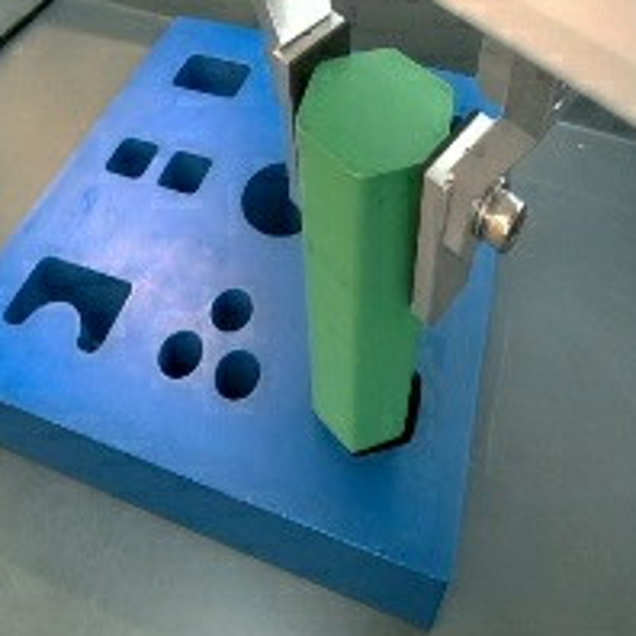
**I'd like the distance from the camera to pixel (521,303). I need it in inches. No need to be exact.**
11 inches

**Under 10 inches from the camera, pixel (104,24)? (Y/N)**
N

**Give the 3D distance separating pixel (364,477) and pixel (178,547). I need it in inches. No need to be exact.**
4 inches

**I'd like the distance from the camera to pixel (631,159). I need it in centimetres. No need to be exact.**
34 centimetres

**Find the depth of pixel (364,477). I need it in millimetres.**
188 millimetres

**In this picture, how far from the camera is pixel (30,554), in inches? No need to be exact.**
9 inches

